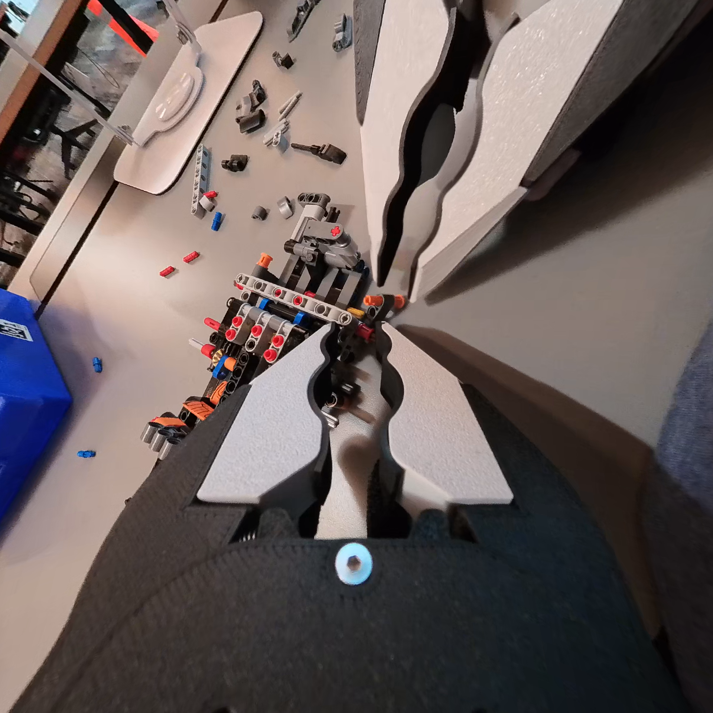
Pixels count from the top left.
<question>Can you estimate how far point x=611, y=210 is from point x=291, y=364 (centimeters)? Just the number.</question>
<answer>15.1</answer>
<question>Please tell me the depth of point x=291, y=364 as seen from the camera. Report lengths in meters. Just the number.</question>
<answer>0.103</answer>
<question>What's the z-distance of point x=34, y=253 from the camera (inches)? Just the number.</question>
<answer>18.3</answer>
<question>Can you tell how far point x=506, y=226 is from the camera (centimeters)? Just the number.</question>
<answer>14.8</answer>
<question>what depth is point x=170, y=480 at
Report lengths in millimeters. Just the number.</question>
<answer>66</answer>
